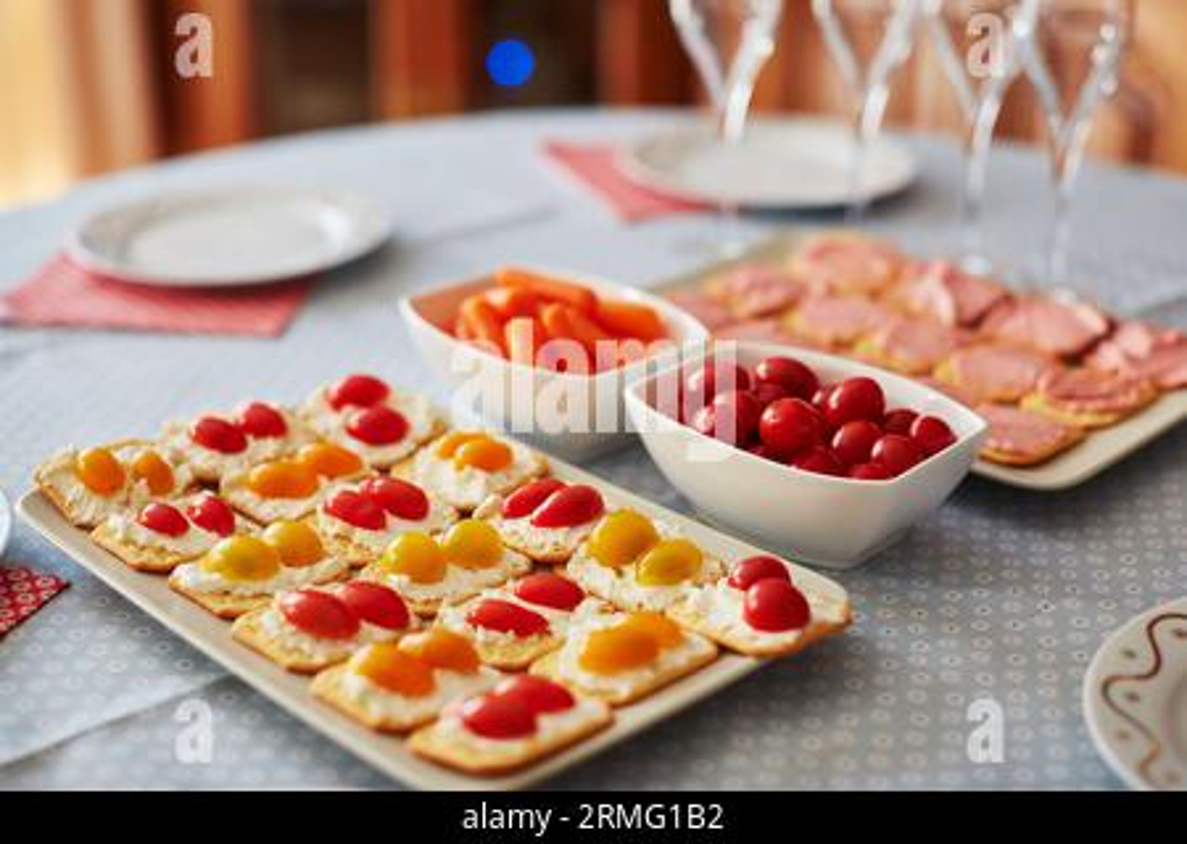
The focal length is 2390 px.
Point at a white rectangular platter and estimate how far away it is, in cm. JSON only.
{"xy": [357, 734], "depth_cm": 88.0}
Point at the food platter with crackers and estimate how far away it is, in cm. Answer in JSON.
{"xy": [423, 584], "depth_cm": 96.7}
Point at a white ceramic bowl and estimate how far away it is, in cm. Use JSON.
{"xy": [805, 494], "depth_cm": 99.1}
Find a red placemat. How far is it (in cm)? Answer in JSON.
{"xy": [615, 183], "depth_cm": 153.5}
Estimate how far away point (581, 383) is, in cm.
108.2
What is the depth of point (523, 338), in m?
1.11
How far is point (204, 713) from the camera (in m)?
0.92
